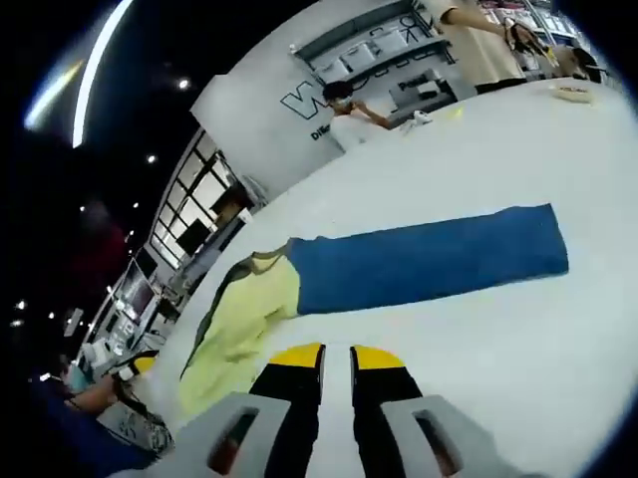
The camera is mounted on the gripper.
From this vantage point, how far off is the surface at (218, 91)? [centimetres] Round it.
201
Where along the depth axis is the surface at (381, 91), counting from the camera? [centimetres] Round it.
193
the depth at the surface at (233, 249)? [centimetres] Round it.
94
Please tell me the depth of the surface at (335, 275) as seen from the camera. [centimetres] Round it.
28
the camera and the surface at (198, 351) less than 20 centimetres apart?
no
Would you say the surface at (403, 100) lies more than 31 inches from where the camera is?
yes
